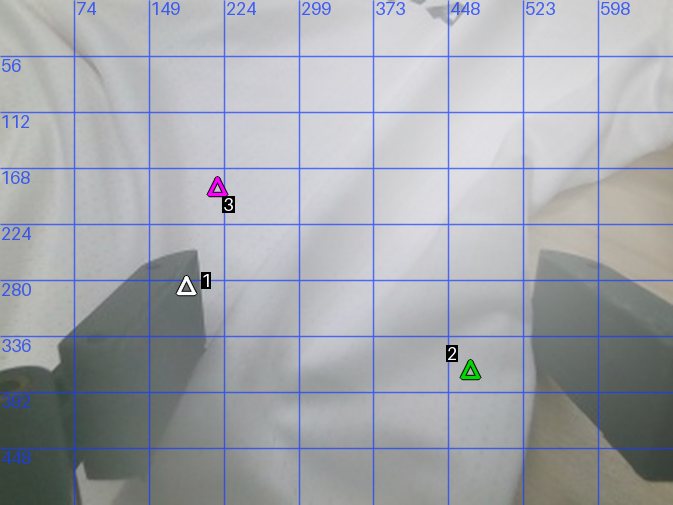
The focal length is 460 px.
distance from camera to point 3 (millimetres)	142
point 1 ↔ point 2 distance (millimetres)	59
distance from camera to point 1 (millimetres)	89
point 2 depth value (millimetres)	92
